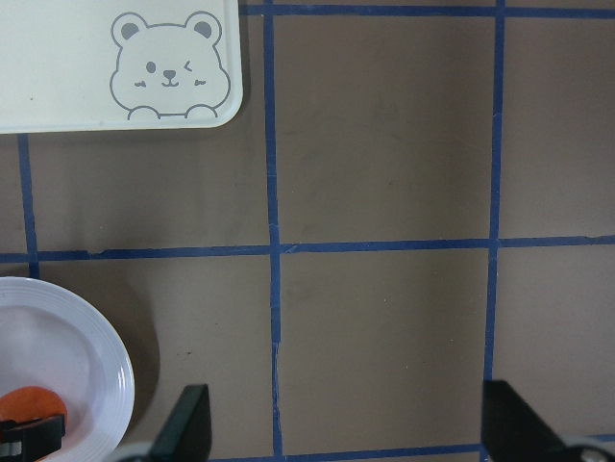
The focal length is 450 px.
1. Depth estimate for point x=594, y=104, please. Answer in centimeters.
approximately 48 centimeters
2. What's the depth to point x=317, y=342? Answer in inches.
approximately 19 inches
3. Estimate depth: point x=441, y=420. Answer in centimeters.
approximately 51 centimeters
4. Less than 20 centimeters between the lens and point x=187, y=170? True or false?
false
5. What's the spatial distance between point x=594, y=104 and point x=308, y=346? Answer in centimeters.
approximately 40 centimeters
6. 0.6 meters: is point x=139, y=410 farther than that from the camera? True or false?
false
